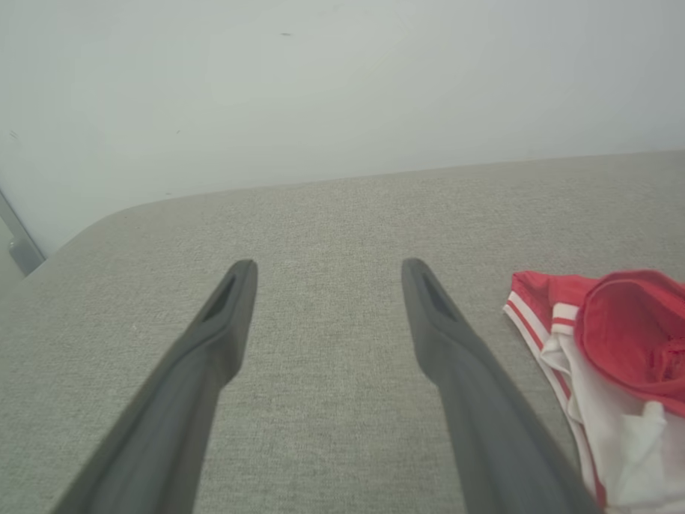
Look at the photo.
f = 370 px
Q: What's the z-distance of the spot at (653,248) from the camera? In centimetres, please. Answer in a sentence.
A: Looking through the camera, the spot at (653,248) is about 26 centimetres away.
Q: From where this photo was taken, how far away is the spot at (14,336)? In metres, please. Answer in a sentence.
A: The spot at (14,336) sits 0.29 metres from the camera.
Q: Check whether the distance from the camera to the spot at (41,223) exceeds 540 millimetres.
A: yes
